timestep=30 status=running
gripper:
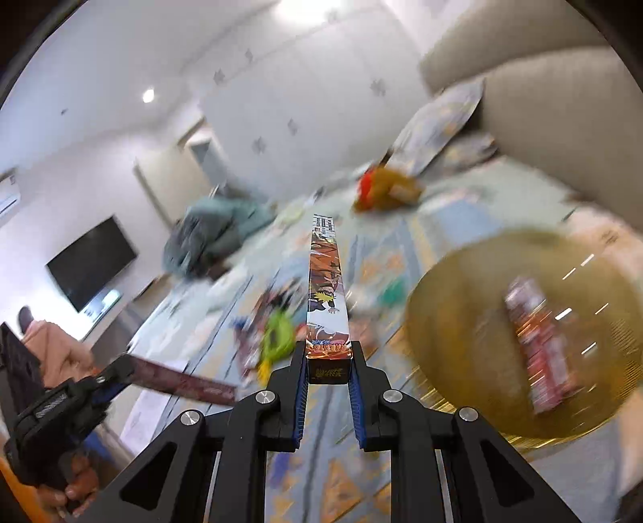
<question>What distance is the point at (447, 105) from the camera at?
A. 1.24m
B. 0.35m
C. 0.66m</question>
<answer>C</answer>
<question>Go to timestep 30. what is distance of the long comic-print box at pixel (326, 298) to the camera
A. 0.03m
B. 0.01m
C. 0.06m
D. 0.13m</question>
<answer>D</answer>
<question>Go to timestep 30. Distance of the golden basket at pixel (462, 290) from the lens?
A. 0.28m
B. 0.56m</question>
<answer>A</answer>
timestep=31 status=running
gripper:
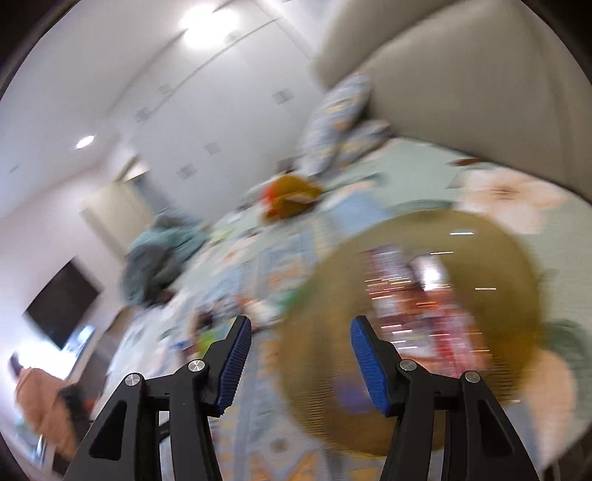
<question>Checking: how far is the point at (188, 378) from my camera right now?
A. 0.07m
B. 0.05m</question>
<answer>A</answer>
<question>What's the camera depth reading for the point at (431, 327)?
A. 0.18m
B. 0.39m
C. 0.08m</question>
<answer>A</answer>
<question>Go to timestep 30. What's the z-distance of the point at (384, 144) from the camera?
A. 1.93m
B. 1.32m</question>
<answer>A</answer>
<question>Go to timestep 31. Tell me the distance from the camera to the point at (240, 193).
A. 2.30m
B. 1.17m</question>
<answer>A</answer>
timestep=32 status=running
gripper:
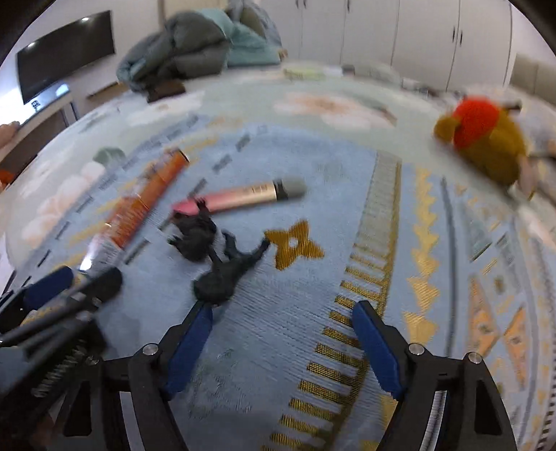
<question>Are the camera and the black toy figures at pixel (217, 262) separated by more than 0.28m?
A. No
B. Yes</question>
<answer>A</answer>
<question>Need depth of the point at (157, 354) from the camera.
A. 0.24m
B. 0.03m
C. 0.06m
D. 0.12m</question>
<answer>C</answer>
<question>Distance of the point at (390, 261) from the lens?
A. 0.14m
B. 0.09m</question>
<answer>A</answer>
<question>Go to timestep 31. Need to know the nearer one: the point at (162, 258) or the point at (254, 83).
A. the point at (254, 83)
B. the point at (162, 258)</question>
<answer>B</answer>
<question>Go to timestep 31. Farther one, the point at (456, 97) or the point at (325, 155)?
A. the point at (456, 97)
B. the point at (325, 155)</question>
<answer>B</answer>
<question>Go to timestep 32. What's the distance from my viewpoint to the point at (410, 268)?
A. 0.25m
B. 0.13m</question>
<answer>B</answer>
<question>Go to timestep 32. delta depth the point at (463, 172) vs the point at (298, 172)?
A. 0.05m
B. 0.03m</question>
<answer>B</answer>
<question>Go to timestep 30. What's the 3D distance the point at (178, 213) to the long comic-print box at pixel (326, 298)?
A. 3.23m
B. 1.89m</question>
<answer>A</answer>
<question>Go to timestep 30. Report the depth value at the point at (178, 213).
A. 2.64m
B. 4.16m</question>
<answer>A</answer>
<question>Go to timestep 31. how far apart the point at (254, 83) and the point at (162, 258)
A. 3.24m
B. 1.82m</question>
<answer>B</answer>
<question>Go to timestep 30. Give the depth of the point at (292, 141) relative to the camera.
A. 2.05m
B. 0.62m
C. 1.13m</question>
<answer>A</answer>
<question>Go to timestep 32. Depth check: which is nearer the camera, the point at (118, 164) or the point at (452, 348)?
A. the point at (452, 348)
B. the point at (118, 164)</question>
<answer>A</answer>
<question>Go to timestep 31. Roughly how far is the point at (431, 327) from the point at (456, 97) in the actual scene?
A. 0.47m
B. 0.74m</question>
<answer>A</answer>
